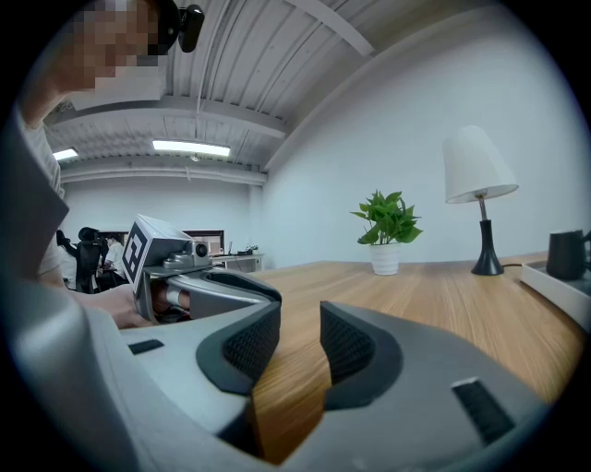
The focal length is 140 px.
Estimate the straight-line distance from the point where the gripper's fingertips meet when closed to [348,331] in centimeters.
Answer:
5.3

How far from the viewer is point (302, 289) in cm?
35.9

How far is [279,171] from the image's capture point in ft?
8.150

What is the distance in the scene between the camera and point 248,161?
3.123 meters

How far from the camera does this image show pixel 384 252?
1.274 ft

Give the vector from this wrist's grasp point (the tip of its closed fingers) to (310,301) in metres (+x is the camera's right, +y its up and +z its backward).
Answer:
(0.036, -0.089, -0.166)

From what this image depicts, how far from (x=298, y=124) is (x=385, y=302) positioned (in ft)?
7.708

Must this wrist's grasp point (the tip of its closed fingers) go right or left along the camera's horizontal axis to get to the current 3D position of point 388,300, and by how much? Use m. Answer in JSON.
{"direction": "right", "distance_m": 0.182}

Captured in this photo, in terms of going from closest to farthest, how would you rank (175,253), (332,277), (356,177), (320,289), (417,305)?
1. (175,253)
2. (417,305)
3. (320,289)
4. (332,277)
5. (356,177)

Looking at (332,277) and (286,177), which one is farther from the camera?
(286,177)

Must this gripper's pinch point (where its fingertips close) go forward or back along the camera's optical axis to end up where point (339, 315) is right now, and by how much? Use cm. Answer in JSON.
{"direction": "back", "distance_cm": 2.6}

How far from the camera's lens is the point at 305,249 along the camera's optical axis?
1892 mm

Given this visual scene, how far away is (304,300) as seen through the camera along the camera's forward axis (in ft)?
0.940

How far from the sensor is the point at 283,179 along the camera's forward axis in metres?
2.348

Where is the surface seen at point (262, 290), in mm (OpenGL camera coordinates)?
(-36, -60, -138)

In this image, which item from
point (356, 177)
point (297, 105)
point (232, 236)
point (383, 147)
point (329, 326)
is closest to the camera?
point (329, 326)

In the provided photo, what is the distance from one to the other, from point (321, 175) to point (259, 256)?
1.729 m

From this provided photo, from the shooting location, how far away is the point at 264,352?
0.254ft

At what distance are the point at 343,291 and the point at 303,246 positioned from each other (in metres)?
1.613

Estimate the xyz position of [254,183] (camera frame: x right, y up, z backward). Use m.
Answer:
(-0.985, 1.170, -3.081)

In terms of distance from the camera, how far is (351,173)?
1268 mm

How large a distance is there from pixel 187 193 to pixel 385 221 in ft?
11.769

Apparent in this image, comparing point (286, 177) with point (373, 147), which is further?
point (286, 177)

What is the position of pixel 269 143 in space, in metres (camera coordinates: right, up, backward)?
(-0.567, 1.880, -2.567)

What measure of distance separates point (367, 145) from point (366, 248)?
96.8 centimetres

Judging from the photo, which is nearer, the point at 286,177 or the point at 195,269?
the point at 195,269

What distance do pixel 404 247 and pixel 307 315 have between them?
1.057m
